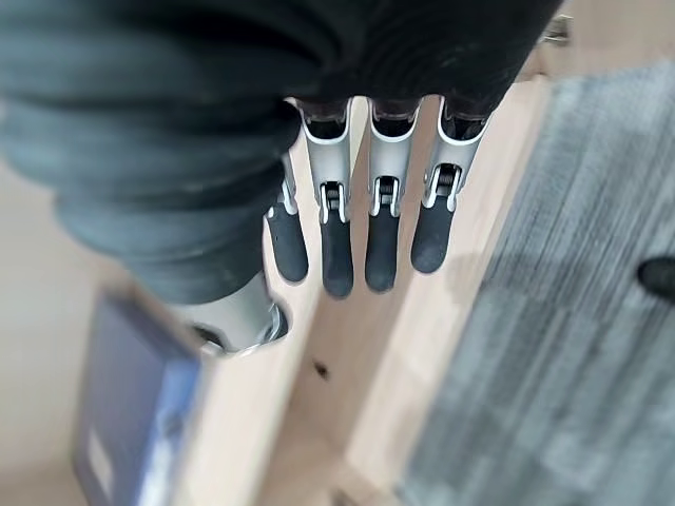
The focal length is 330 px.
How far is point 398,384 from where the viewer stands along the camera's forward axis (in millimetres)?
628

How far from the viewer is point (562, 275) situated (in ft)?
1.79

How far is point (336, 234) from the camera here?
134mm

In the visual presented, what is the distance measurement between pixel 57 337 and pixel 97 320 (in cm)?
4.8

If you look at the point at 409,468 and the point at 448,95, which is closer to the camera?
the point at 448,95

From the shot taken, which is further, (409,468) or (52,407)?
(409,468)

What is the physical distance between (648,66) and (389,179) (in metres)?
0.65

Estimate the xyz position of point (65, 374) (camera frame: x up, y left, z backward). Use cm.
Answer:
(-14.9, 35.6, -46.1)

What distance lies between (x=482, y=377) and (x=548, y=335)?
13.6 centimetres

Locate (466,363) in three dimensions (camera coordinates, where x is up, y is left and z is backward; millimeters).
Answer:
(-181, -277, -631)

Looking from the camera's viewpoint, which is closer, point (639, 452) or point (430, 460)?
point (639, 452)

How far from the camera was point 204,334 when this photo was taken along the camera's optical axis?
7.0cm

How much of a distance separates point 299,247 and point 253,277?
0.07 m

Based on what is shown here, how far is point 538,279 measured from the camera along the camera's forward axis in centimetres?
56.7

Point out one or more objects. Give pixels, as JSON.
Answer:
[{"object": "blue folder", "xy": [137, 421]}]

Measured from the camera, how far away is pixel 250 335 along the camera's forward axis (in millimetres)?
74

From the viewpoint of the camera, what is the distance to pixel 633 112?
1.648 feet

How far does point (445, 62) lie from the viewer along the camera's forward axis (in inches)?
2.43
